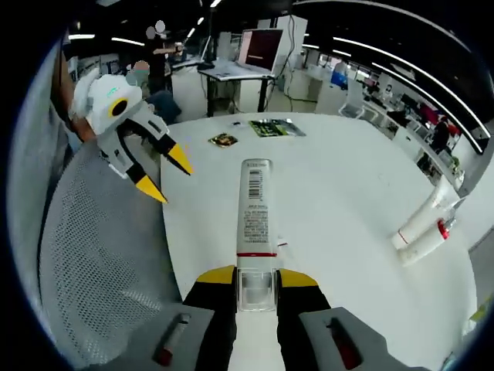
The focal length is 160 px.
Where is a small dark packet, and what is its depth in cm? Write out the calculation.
Location: (224, 140)
Edge pixels: (208, 140), (237, 140)
Size in the image = 237 − 208 = 29 px
True size ≈ 7.5 cm
Depth = focal length × true size ÷ size in the image = 160 × 7.5 ÷ 29 = 41.4 cm
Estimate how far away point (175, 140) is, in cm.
38.2
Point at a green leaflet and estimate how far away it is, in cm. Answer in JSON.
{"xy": [276, 127], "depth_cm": 48.3}
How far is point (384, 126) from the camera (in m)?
3.123
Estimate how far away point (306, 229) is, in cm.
26.0
